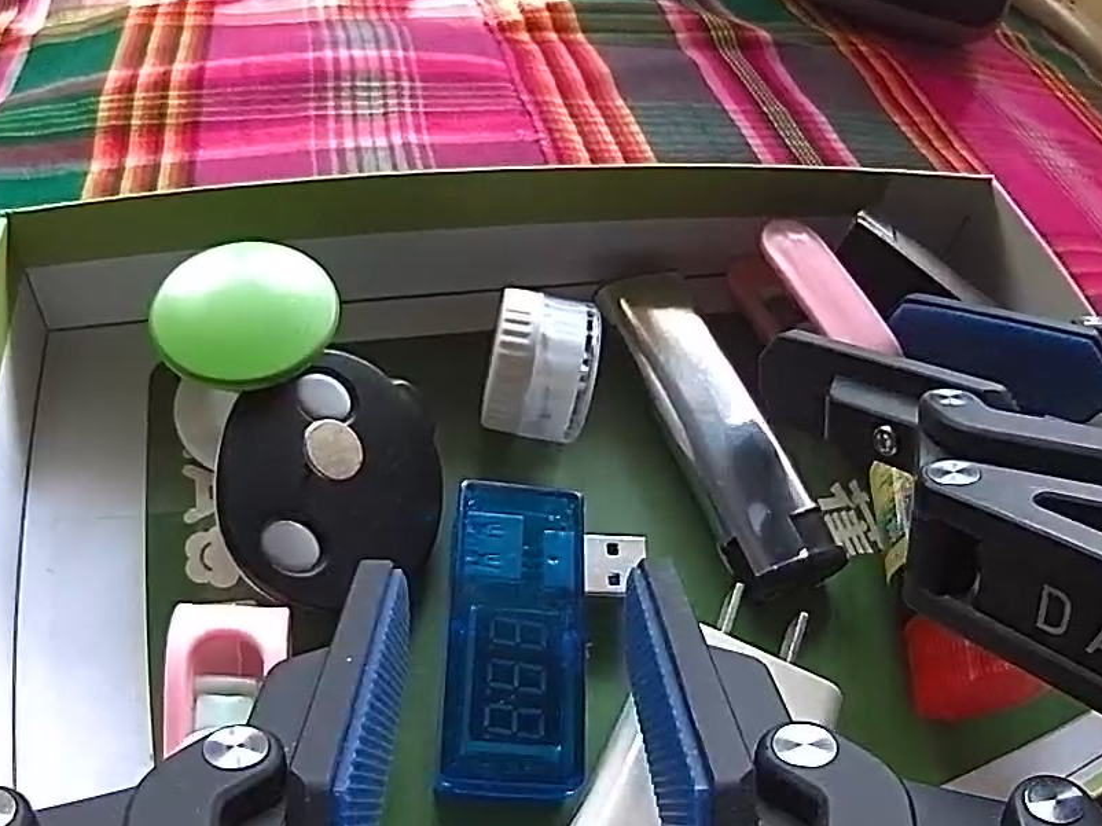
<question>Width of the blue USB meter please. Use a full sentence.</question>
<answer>The span of the blue USB meter from edge to edge is 22 mm.</answer>
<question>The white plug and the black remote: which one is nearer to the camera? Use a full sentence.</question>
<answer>Out of the white plug and the black remote, closest to the camera is the white plug.</answer>
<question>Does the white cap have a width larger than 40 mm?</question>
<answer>no</answer>
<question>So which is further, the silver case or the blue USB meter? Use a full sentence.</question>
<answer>Depth comparison of the silver case and the blue USB meter: the farther is the silver case.</answer>
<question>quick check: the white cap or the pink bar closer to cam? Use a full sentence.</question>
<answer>Of the white cap and the pink bar, the lower depth value goes to the white cap.</answer>
